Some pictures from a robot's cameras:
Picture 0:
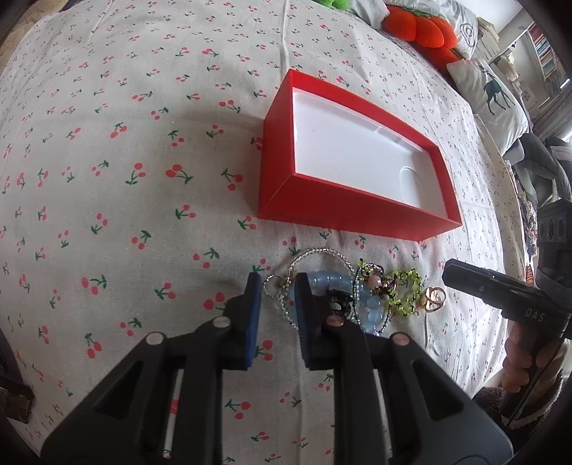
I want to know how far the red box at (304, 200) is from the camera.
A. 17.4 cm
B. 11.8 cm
B

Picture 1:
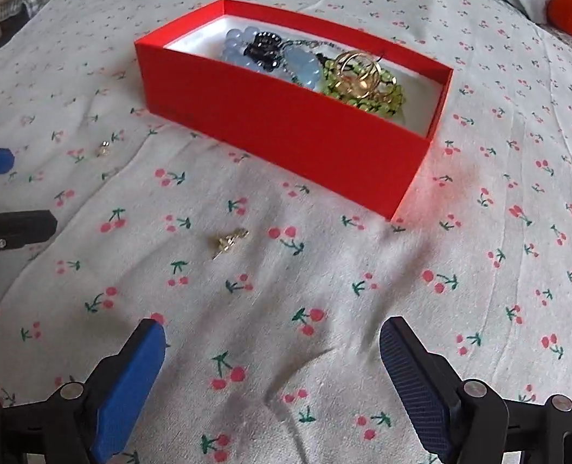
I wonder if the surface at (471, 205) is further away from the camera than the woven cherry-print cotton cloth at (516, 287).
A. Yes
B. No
A

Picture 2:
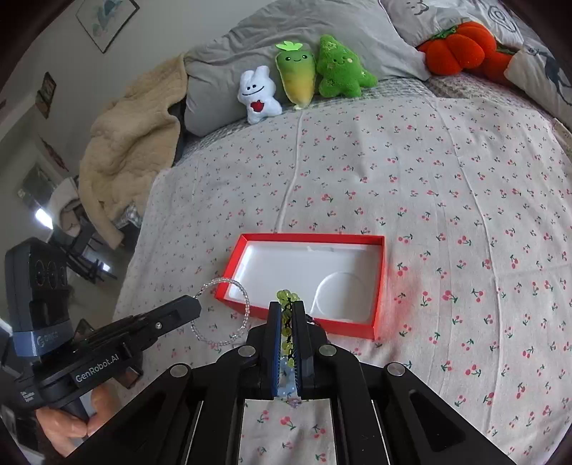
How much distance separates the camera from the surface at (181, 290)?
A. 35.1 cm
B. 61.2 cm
A

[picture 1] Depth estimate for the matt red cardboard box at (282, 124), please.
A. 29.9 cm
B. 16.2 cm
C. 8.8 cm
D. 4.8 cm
B

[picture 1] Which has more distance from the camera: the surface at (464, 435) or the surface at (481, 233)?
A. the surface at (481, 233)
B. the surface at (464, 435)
A

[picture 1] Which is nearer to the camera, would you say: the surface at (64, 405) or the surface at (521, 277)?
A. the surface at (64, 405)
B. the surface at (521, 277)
A

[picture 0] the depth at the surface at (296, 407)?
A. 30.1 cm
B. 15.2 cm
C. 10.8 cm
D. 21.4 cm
C

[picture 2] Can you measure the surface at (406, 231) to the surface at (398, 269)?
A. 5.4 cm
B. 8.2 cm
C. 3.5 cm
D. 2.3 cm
A

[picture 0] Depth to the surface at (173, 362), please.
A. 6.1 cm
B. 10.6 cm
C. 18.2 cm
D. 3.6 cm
A

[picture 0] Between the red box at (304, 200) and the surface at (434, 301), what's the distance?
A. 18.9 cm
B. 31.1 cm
A

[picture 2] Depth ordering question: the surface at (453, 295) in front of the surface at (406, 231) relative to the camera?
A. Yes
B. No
A

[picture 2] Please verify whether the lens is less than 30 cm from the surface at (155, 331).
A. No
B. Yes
B

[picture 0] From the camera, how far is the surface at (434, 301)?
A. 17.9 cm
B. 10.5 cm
A

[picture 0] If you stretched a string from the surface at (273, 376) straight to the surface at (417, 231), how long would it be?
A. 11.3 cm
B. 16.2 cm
B

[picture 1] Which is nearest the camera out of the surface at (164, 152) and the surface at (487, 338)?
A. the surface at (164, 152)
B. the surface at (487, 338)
B

